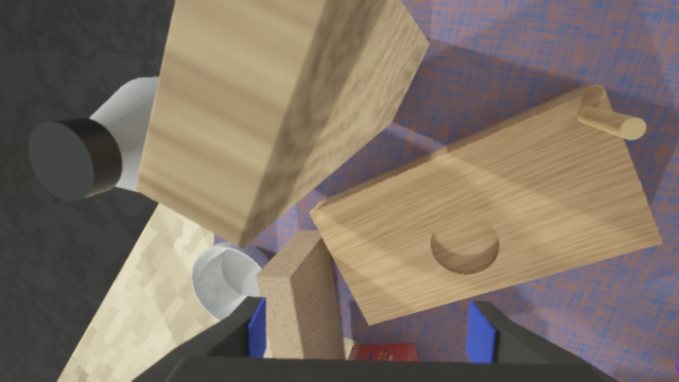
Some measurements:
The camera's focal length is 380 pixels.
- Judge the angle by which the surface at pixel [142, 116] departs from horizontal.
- approx. 63 degrees
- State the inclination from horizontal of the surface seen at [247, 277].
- approx. 0 degrees
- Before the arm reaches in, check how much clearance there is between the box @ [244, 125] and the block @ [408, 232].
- approx. 3.1 cm
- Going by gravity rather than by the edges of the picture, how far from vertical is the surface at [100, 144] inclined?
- approx. 0 degrees
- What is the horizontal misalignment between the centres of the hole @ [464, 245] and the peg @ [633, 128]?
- approx. 10.2 cm
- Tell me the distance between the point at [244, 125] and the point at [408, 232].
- approx. 20.4 cm
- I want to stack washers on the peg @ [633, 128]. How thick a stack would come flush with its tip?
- approx. 5.6 cm
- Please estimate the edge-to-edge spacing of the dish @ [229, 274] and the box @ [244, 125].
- approx. 13.8 cm
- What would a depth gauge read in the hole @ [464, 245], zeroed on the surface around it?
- approx. 0.5 cm
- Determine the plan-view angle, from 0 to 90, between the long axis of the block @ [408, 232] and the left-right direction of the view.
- approx. 28 degrees
